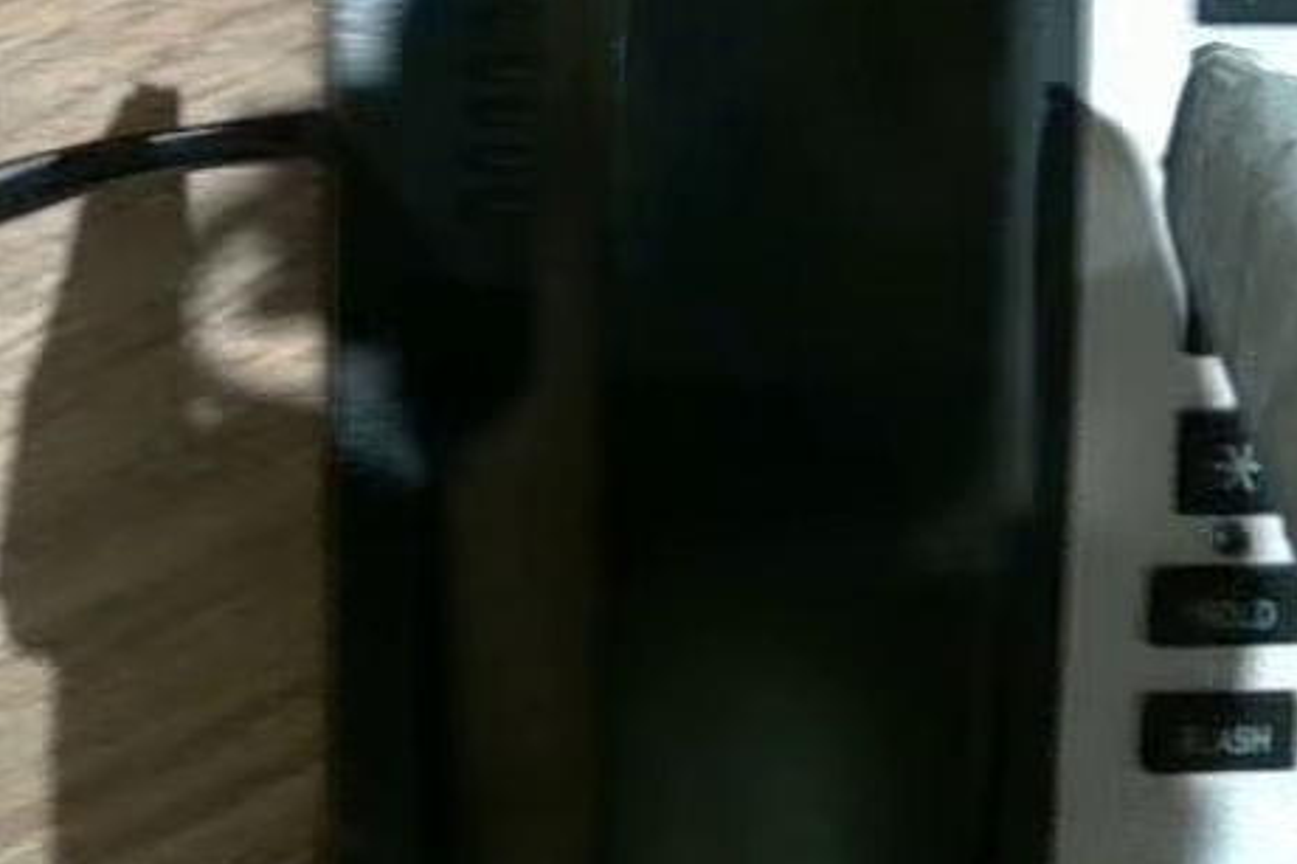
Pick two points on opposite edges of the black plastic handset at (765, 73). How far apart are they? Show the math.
Physical size ≈ 3.6 cm
Endpoints: (545, 64), (1051, 85)
Size in pixels = √((1051 − 545)² + (85 − 64)²) = 506 px
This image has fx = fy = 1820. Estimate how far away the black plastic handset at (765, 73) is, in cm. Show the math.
Distance = focal length × physical size ÷ size in pixels = 1820 × 3.6 ÷ 506 = 12.9 cm
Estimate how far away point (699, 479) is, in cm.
12.5
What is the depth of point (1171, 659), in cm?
16.3
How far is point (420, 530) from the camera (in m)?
0.154
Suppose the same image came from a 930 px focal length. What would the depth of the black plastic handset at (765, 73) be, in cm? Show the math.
Distance = focal length × physical size ÷ size in pixels = 930 × 3.6 ÷ 506 = 6.6 cm
